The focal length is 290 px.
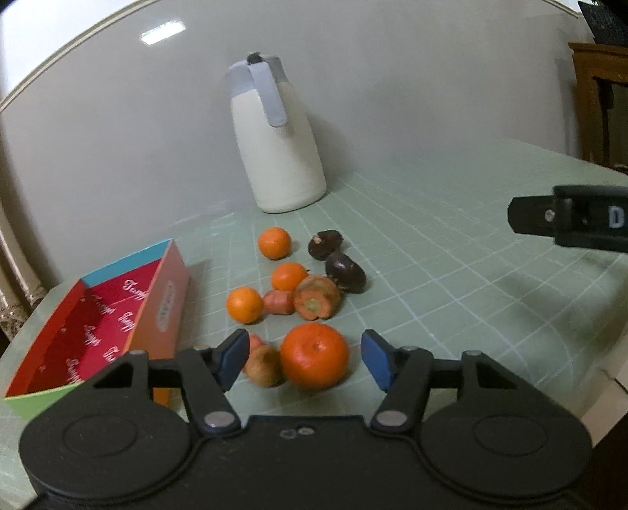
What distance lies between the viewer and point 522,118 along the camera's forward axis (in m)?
0.601

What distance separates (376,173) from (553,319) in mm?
449

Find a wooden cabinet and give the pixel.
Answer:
[601,102]

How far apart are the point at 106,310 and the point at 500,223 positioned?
0.512m

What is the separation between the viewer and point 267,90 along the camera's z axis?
1.121ft

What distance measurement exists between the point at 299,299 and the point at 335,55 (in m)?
0.531

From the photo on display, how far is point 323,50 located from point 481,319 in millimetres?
571

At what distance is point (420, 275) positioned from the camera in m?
0.241

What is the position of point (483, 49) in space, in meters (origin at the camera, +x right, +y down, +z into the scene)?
(0.463, -0.566, 0.500)

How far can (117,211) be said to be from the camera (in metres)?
0.541

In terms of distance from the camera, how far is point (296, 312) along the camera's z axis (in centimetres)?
24.5

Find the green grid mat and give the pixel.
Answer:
(451,283)

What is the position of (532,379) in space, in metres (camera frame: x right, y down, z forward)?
(0.129, 0.066, 0.120)

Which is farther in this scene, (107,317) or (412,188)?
(412,188)

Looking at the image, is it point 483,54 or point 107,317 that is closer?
point 107,317

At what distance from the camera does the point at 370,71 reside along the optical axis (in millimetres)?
510

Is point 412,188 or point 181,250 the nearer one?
point 412,188

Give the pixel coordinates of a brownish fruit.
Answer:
[264, 365]

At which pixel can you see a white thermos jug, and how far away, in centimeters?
(277,145), 41.0 centimeters

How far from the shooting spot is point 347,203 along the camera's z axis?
0.436m

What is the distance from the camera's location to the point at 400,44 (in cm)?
48.7

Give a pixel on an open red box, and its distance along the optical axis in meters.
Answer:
(94, 326), 0.306 meters
